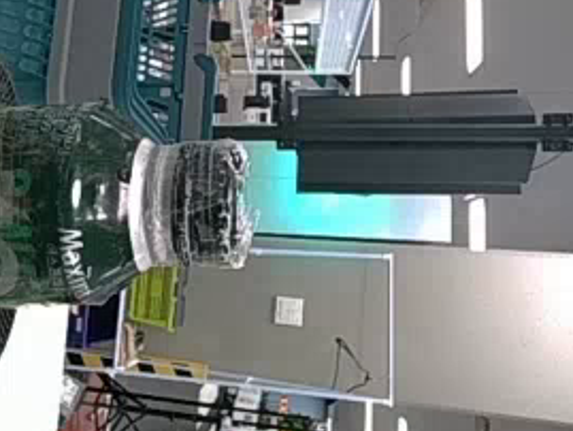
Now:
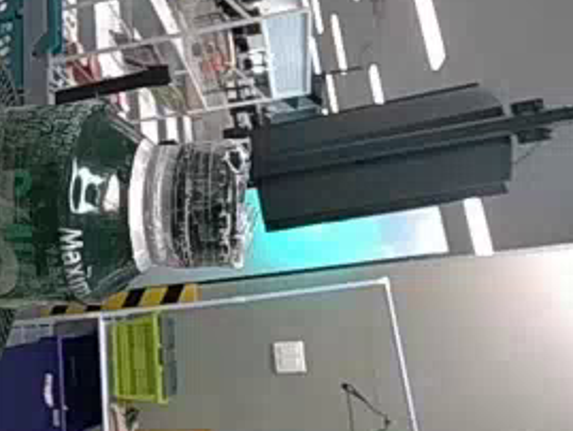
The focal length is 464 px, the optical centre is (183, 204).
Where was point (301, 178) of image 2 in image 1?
[340, 148]
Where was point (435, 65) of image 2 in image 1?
[471, 67]
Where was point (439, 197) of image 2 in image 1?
[459, 187]
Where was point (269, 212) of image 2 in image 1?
[302, 174]
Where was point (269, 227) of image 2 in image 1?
[299, 188]
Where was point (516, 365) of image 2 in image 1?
[490, 350]
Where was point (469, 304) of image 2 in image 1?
[460, 290]
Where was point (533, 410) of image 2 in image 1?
[495, 390]
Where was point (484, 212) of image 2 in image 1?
[485, 210]
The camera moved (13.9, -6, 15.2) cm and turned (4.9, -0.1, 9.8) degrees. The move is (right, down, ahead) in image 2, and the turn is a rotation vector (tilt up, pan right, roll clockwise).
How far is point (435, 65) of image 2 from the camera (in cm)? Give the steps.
Same point in image 1: (471, 67)
Lens distortion: small
With the camera's turn undone = (471, 67) rotated by (-4.9, 0.1, -9.8) degrees = (441, 63)
Shift in x = 441 - 435 = 6 px, too small to triangulate
Depth ≈ 395.2 cm
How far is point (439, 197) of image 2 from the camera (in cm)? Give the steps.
Same point in image 1: (459, 187)
Lens distortion: small
With the camera's turn undone = (459, 187) rotated by (-4.9, 0.1, -9.8) degrees = (456, 180)
Shift in x = 456 - 439 = 17 px
Pixels from centre = 456 - 183 = 273 px
Depth = (focal length × move right - pixels from centre × move ahead) / shift = (464 × 13.9 - 273 × 15.2) / 17 = (6449.6 - 4149.6) / 17 = 2300 / 17 = 135.3 cm
